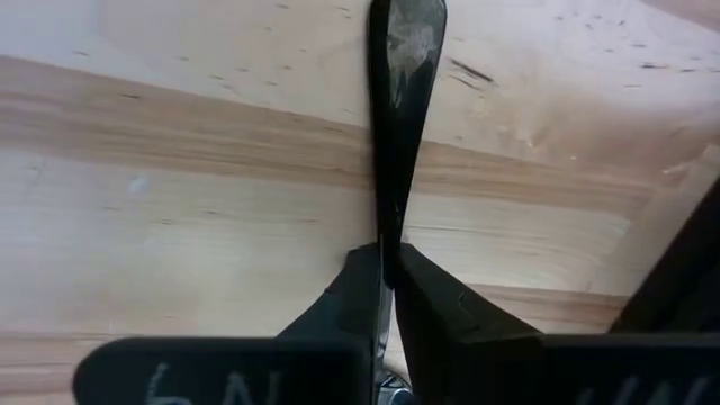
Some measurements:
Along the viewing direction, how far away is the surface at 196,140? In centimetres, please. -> 6 cm
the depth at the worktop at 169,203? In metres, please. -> 0.07 m
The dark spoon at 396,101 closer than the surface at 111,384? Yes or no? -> No
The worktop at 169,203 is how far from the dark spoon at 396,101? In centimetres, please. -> 5 cm
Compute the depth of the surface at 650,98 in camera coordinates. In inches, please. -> 3 in
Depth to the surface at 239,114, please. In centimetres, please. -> 6 cm
